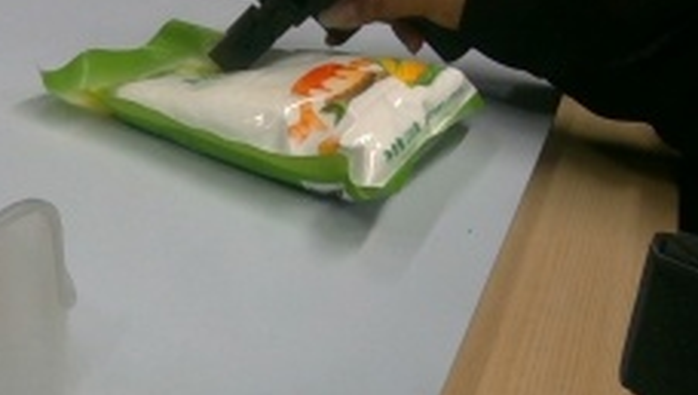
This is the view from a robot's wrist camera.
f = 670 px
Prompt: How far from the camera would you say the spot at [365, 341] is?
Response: Maybe 9 inches.

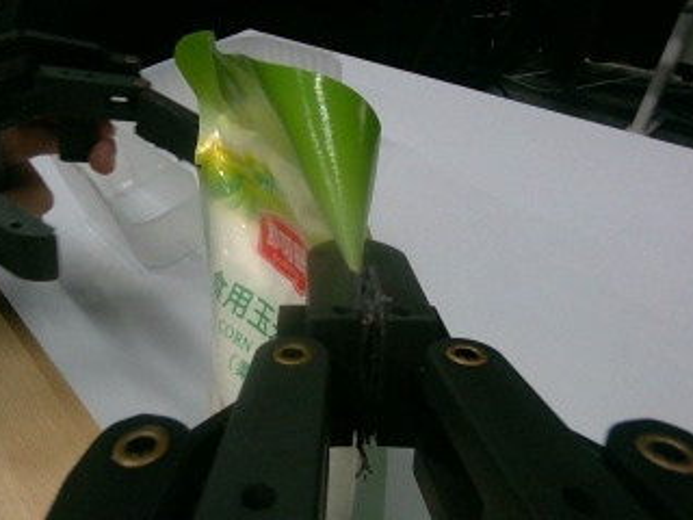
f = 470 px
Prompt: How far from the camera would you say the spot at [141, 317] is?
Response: Maybe 12 inches.

